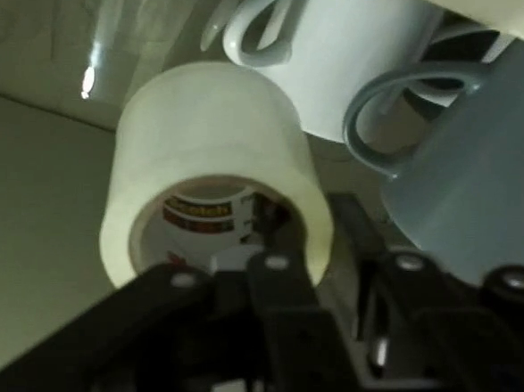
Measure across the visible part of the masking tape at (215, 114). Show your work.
Actual size ≈ 5.2 cm
Edge pixels: (110, 175), (316, 172)
Apparent size = sqrt((316 - 110)^2 + (175 - 172)^2) = 206 px
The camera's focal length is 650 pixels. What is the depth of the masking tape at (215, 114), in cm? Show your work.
Distance from the camera = focal length * actual size / apparent size = 650 * 5.2 / 206 = 16.4 cm
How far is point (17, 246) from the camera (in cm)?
43.3
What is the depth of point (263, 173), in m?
0.15
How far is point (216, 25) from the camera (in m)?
0.30
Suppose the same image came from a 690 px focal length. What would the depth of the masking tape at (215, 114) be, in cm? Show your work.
Distance from the camera = focal length * actual size / apparent size = 690 * 5.2 / 206 = 17.4 cm
